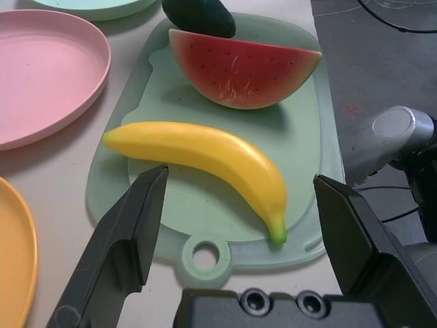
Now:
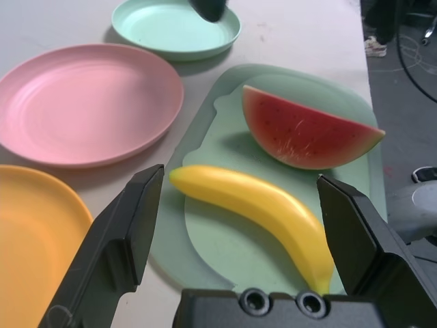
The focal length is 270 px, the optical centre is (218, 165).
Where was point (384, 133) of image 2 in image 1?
[320, 54]
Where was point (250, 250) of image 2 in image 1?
[203, 199]
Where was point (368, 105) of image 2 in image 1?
[313, 37]
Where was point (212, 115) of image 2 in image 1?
[148, 72]
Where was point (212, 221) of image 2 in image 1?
hidden
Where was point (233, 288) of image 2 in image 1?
[189, 240]
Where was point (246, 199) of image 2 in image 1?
[188, 148]
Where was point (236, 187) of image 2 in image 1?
[176, 137]
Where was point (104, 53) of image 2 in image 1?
[13, 21]
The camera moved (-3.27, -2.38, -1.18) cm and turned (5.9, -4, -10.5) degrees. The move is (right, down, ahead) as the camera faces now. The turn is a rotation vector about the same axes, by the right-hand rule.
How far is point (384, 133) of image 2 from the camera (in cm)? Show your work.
In image 1: (320, 54)
Lens distortion: small
With the camera's turn undone = (320, 54) rotated by (-5.9, 4, 10.5) degrees = (355, 104)
Shift in x = 355 - 384 = -29 px
Pixels from centre = 355 - 218 = 137 px
Depth = (focal length * move right - pixels from centre * move ahead) / shift = (270 * (-3.27) - 137 * (-1.18)) / (-29) = (-882.9 - (-161.66)) / (-29) = -721.24 / (-29) = 24.9 cm
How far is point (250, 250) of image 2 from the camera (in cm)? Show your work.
In image 1: (203, 199)
Lens distortion: small
With the camera's turn undone = (203, 199) rotated by (-5.9, 4, 10.5) degrees = (213, 226)
Shift in x = 213 - 250 = -37 px
Pixels from centre = 213 - 218 = -5 px
Depth = (focal length * move right - pixels from centre * move ahead) / shift = (270 * (-3.27) - (-5) * (-1.18)) / (-37) = (-882.9 - 5.9) / (-37) = -888.8 / (-37) = 24.0 cm
